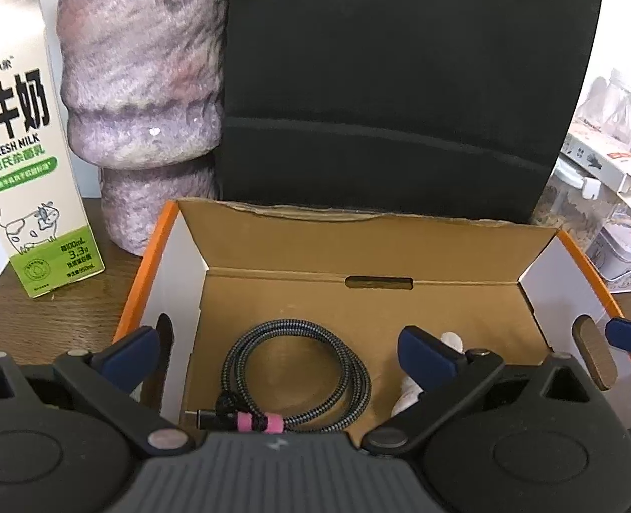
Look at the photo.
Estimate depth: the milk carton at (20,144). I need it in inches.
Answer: 6.7 inches
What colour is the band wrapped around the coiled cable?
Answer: Pink
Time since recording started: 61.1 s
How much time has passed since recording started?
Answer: 61.1 s
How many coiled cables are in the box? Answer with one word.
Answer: One
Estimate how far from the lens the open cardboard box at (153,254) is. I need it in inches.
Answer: 7.8 inches
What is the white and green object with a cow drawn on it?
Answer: A milk carton
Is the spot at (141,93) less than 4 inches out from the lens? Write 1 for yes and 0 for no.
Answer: 0
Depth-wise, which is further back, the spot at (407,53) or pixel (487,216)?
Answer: pixel (487,216)
